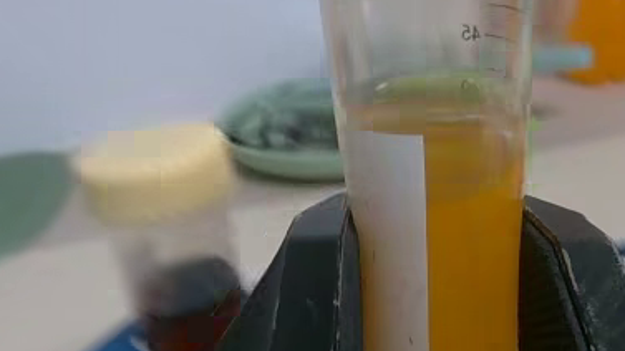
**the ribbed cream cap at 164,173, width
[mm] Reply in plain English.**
Approximately 30 mm.

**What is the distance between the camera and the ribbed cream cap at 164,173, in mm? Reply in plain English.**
It's about 135 mm away.

